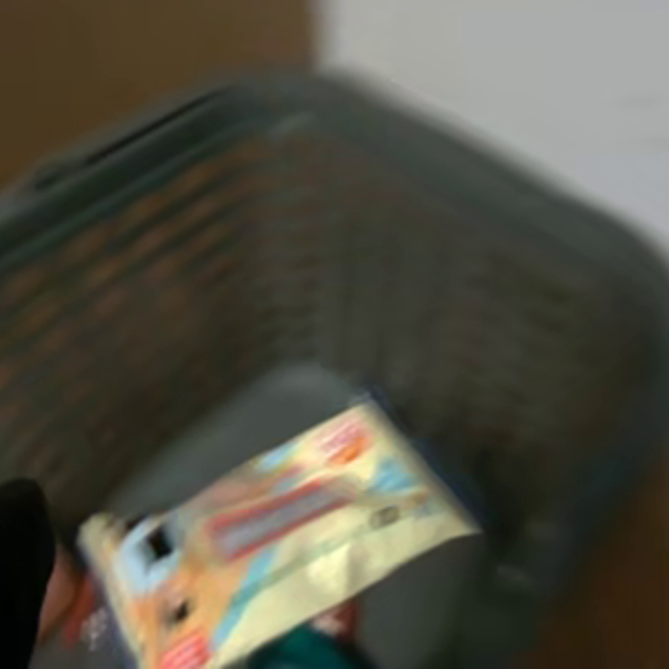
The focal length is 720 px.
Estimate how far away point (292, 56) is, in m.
0.771
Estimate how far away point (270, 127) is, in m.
0.436
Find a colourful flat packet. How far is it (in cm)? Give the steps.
Pixel: (272, 527)
Edges: (113, 614), (429, 469)
Span in the image = √((429 - 113)² + (614 - 469)²) = 348 px
Real span ≈ 21.0 cm
Depth = focal length · real span / span in the image = 720 · 21.0 / 348 = 43.4 cm
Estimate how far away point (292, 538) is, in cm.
43.6
